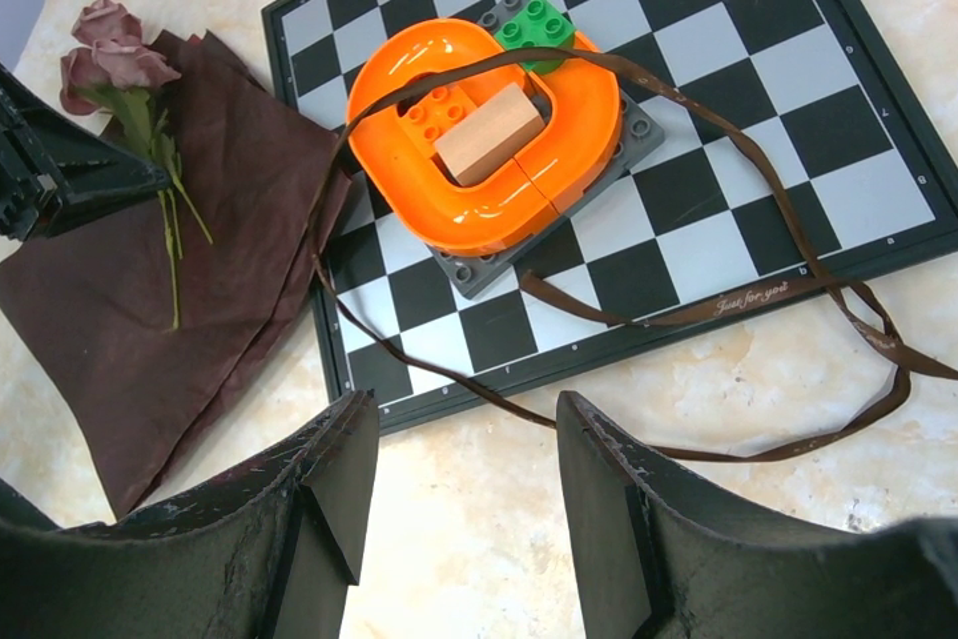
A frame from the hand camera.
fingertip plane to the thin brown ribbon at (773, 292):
9.0 cm.
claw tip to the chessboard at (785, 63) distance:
24.2 cm.
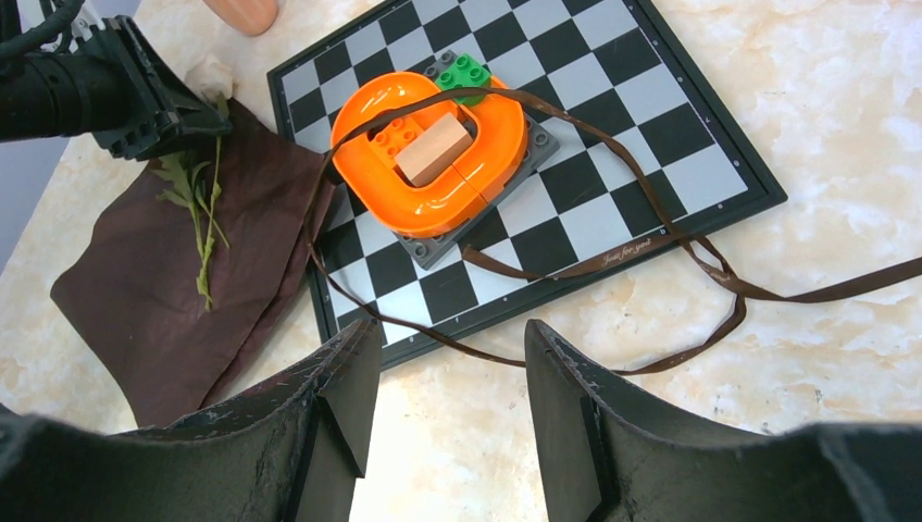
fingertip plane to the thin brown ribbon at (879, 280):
8.0 cm.
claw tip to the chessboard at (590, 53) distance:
27.4 cm.
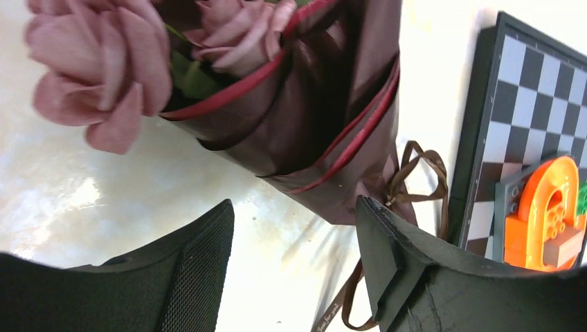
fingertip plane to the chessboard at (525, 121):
13.5 cm.
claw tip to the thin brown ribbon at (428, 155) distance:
14.7 cm.
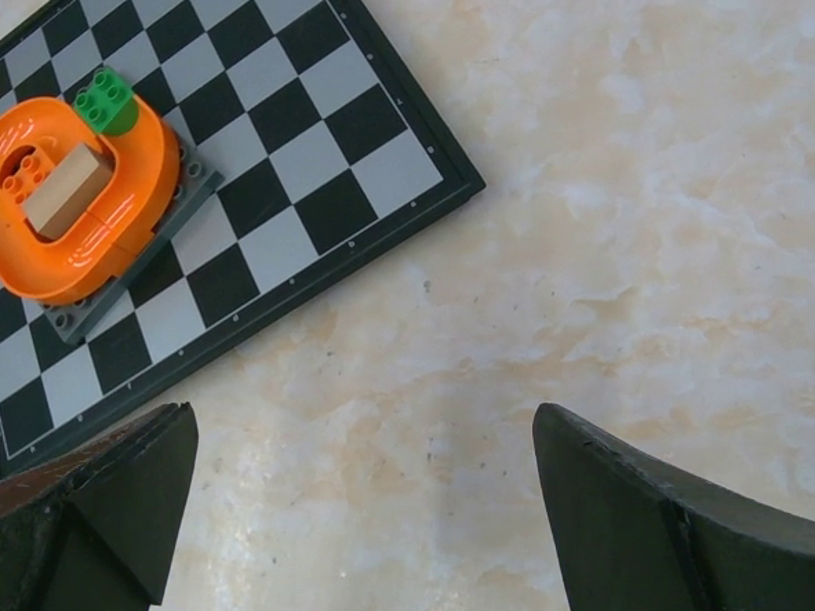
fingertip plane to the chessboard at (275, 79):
24.7 cm.
